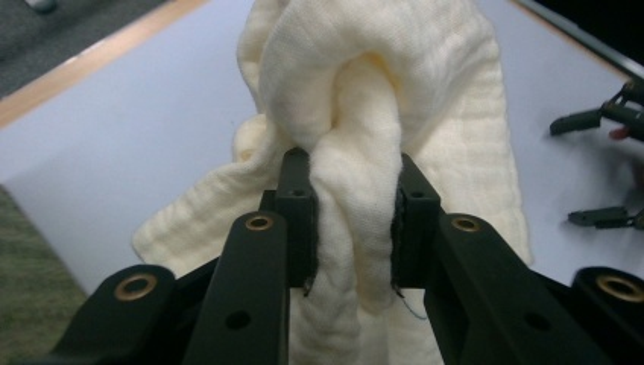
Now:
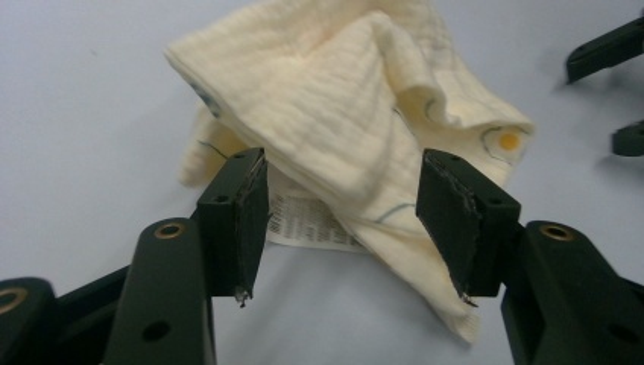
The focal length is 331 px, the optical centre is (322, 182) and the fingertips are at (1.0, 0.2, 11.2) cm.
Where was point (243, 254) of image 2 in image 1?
[379, 293]
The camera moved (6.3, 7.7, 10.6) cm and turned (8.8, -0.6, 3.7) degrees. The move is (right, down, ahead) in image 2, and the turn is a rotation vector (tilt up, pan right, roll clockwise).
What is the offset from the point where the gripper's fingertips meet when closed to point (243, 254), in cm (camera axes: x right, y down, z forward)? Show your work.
Same point in image 1: (379, 293)
Lens distortion: small
With the camera's turn undone = (379, 293) rotated by (-8.8, 0.6, -3.7) degrees = (396, 349)
Disparity in x = 396 − 243 = 153 px
Pixels from centre = 396 − 322 = 74 px
Depth = (focal length × move right − pixels from centre × move ahead) / disparity = (331 × 6.3 − 74 × 10.6) / 153 = (2085.3 − 784.4) / 153 = 1300.9 / 153 = 8.5 cm
Right of the camera = (x − centre x) × depth / focal length = (243 − 322) × 8.5 / 331 = -2.0 cm
Down from the camera = (y − centre y) × depth / focal length = (254 − 182) × 8.5 / 331 = 1.8 cm
From the fingertips = (right, down, depth) − fingertips = (-2.0, 1.8, 8.5) − (1.0, 0.2, 11.2) = (-3.0, 1.6, -2.7) cm
Is that point where the fingertips would close? maybe
